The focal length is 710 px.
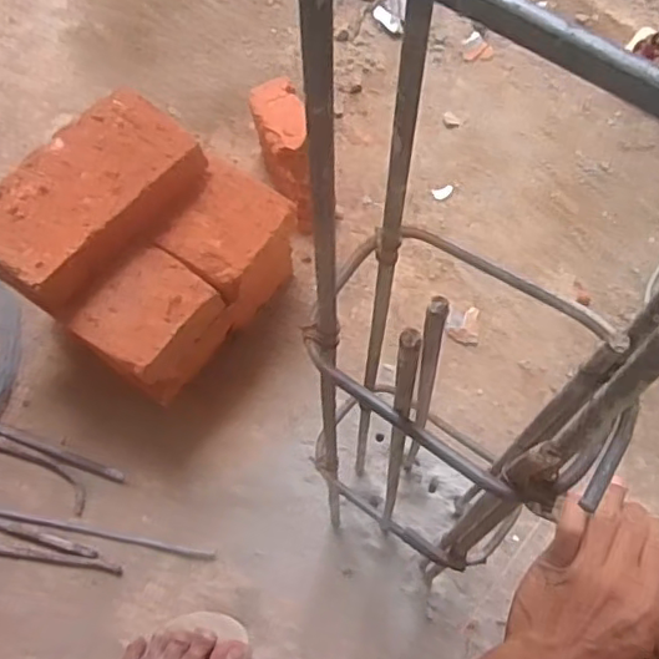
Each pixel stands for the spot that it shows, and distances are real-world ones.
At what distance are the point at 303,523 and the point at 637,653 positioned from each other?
373mm

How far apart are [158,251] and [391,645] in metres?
0.429

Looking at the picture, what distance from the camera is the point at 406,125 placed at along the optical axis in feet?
0.877

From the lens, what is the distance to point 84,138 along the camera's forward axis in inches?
25.50

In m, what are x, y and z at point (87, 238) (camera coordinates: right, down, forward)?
(-0.201, -0.077, 0.618)

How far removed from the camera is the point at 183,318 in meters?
0.644

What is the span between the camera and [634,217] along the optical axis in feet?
2.592

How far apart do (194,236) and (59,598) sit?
0.381 meters

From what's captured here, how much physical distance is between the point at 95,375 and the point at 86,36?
45.1 centimetres

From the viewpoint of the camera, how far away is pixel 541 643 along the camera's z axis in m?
0.406

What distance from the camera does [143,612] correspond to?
2.346 ft

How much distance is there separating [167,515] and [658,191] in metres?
0.650

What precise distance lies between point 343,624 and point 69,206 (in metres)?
0.457

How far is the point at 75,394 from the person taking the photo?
0.793m

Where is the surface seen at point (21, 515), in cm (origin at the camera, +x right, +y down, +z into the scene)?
(-30.5, 18.6, 73.4)

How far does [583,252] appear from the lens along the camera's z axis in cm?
78.5

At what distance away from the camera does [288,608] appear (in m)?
0.683

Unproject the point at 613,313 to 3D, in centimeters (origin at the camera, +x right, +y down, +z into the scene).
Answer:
(32.0, -1.8, 76.9)
